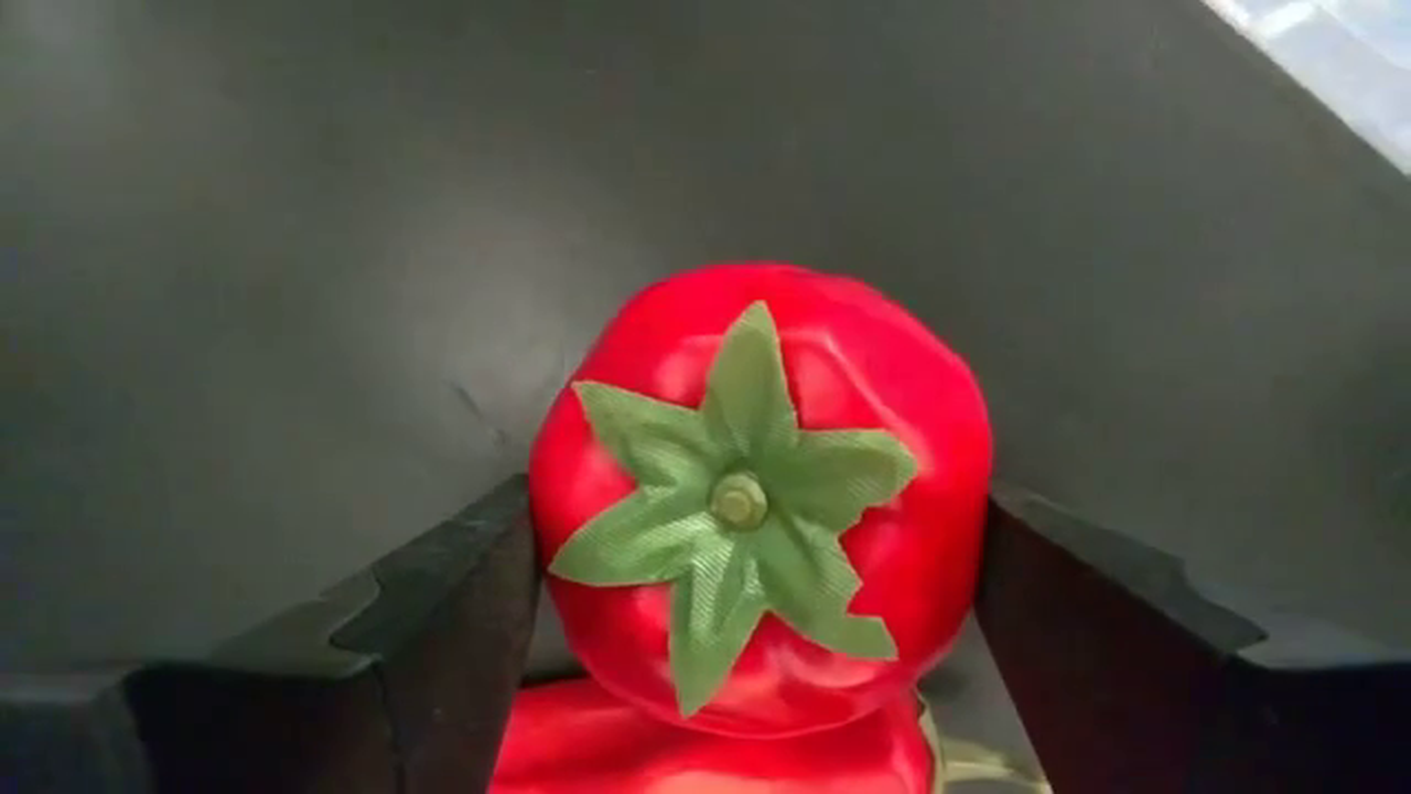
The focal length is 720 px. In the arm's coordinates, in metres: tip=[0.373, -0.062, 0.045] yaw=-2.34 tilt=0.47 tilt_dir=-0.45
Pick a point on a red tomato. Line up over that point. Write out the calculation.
Red tomato: at (737, 521)
Spot straight below the gripper: (772, 514)
Gap right in the picture ≈ -0.004 m
Gap up in the picture ≈ 0.001 m
Picture right, in the arm's axes = (cos(yaw), sin(yaw)) = (cos(-2.34), sin(-2.34)) = (-0.696, -0.718)
Picture up, in the arm's axes = (-sin(yaw), cos(yaw)) = (0.718, -0.696)
Move = gap right * picture right + gap up * picture up = -0.004 * (-0.696, -0.718) + 0.001 * (0.718, -0.696) = (0.004, 0.002) m
Target = tip + move = (0.373, -0.062) + (0.004, 0.002) = (0.377, -0.060) m
Length of the move = sqrt(0.004^2 + 0.002^2) = 0.004 m
Already lined up (within 0.02 m)? 0.004 < 0.02, so yes
